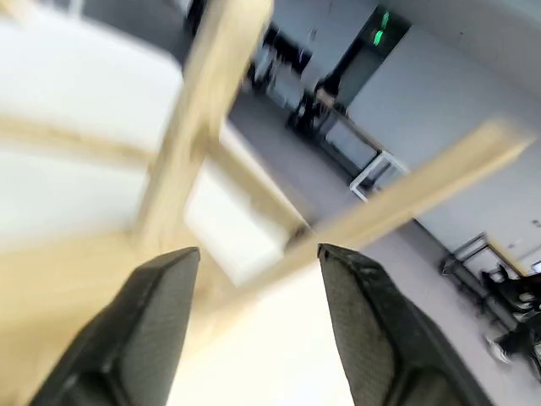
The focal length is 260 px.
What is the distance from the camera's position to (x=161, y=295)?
0.226 feet

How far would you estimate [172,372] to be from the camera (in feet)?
0.25

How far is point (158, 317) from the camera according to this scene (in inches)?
2.63

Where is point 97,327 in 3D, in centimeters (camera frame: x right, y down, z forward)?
(-3.8, 2.3, 5.7)

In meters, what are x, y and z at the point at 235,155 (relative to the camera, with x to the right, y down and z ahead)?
(-0.025, -0.053, 0.198)

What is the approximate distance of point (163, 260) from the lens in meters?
0.08

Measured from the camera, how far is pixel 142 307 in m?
0.06

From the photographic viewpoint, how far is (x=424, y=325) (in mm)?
57

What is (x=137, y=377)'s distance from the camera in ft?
0.19

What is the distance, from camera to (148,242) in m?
0.23

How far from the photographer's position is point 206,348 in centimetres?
21.0

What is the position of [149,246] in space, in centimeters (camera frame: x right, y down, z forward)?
(-10.9, 2.1, 23.8)
